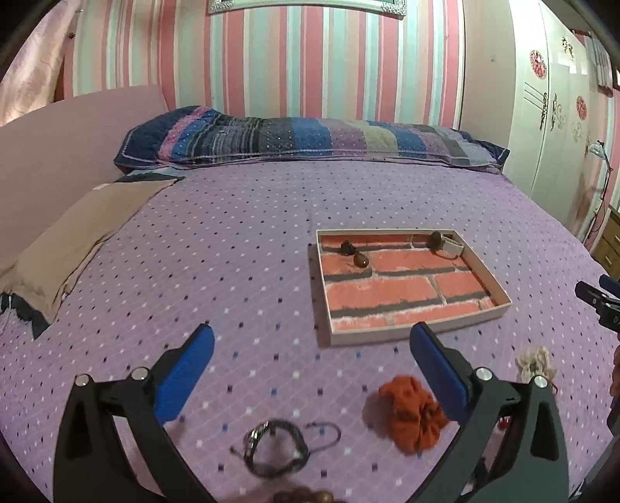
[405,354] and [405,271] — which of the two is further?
[405,271]

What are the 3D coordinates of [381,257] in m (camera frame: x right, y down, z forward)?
(0.140, 0.007, 0.456)

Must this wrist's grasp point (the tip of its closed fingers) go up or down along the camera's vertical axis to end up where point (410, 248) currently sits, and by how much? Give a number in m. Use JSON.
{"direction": "up", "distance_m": 0.046}

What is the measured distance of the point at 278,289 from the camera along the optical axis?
38.8 cm

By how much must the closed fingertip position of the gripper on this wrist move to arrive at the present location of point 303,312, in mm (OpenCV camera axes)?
(-10, 53, 218)

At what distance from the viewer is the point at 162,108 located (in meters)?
1.23

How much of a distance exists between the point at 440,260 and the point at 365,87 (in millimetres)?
1472

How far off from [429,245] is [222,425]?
0.51 meters

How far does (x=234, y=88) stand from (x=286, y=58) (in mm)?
418

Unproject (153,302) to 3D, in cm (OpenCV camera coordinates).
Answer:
(-27.2, 8.5, 34.4)

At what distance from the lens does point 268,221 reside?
56.9cm

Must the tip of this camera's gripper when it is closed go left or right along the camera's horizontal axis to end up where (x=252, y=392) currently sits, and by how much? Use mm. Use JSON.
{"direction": "left", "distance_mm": 68}

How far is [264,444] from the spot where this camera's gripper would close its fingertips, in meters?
0.18

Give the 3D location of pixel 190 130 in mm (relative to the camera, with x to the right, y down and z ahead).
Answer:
(-635, -655, 1026)

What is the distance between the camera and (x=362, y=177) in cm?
83.6

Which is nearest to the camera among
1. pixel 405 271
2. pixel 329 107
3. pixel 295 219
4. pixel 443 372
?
pixel 443 372

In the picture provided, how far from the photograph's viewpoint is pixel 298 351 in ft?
0.96

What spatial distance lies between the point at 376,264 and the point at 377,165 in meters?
0.70

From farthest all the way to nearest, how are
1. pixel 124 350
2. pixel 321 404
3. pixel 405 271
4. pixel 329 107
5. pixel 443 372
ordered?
pixel 329 107 > pixel 405 271 > pixel 124 350 > pixel 321 404 > pixel 443 372

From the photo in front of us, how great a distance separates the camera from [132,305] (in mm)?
334

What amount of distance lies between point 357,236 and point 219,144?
2.790 ft

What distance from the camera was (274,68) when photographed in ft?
4.05

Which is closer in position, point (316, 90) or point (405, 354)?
point (405, 354)

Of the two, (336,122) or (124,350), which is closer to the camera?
(124,350)

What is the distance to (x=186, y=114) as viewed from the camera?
3.762 feet

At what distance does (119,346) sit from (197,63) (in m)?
1.79

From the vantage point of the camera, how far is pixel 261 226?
1.806ft
